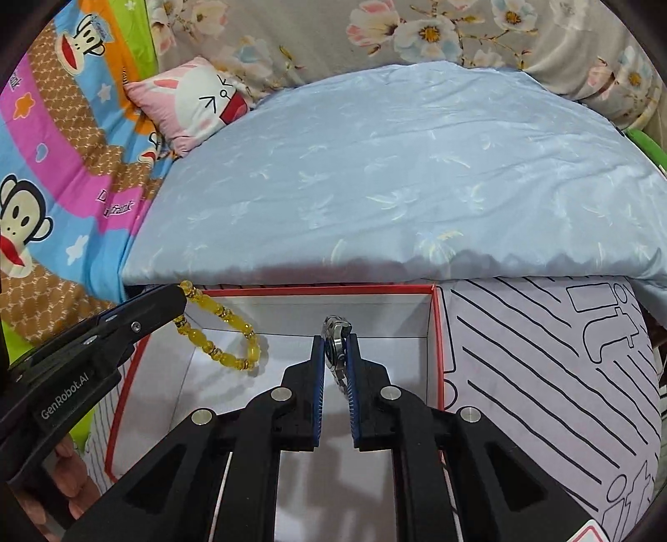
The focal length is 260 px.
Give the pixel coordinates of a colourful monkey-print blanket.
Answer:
(50, 188)

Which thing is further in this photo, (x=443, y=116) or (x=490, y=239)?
(x=443, y=116)

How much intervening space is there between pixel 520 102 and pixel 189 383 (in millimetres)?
818

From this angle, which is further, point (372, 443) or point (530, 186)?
point (530, 186)

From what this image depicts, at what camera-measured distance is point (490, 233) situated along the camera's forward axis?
0.615 ft

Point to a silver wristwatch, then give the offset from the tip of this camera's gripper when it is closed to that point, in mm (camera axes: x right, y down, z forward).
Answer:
(336,346), offset (-1, -6, -13)

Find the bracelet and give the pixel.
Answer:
[225,334]

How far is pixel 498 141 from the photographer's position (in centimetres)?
27.9

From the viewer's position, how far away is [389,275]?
0.21 meters

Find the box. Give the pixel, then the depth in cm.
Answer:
[436,334], 12.5 cm

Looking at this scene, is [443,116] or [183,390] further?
[443,116]

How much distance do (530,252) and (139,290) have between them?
506mm

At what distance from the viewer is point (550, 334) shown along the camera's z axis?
15.0 centimetres

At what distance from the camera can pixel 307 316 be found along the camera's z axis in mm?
186

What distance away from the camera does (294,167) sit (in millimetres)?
337

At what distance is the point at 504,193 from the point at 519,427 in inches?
8.49

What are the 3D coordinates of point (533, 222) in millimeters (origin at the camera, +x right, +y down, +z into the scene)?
(186, -55, 185)

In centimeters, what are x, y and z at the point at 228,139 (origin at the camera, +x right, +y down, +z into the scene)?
(-27.5, -36.4, 55.3)

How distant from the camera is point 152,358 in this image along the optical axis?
0.18 m

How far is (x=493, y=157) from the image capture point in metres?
0.26

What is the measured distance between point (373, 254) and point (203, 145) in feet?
2.25
